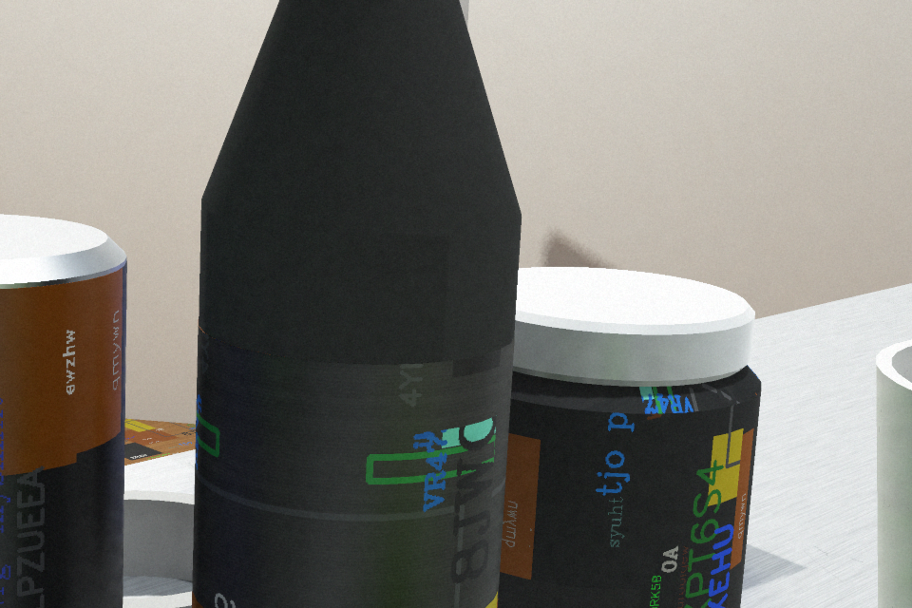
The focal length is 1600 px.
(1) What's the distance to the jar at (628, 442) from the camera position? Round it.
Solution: 37 centimetres
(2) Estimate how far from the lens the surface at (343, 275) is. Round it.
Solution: 27 centimetres
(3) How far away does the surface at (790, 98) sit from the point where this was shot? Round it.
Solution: 318 centimetres
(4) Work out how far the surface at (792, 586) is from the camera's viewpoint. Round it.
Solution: 50 centimetres
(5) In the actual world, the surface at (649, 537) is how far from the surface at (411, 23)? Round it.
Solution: 15 centimetres
